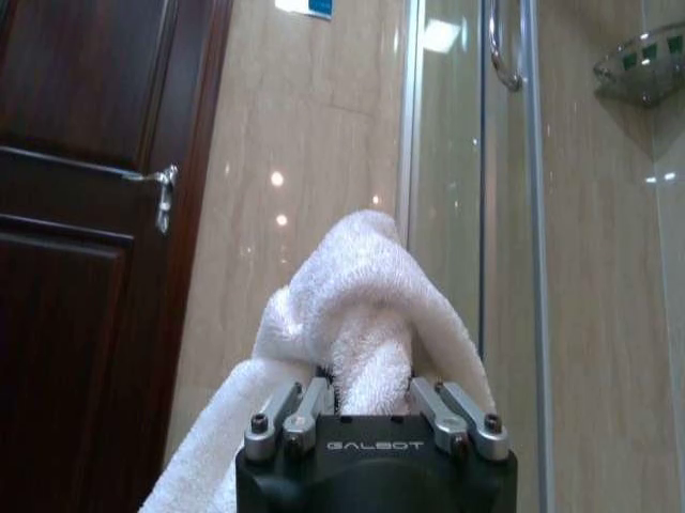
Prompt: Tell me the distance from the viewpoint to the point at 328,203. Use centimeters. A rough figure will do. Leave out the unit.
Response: 94

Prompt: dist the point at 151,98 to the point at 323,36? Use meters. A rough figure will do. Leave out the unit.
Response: 0.52

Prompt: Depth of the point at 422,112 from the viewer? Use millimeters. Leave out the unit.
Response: 1000

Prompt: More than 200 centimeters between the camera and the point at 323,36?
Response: no

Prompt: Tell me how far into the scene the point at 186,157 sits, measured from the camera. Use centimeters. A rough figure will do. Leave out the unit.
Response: 88

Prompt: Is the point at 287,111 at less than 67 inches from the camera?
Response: yes

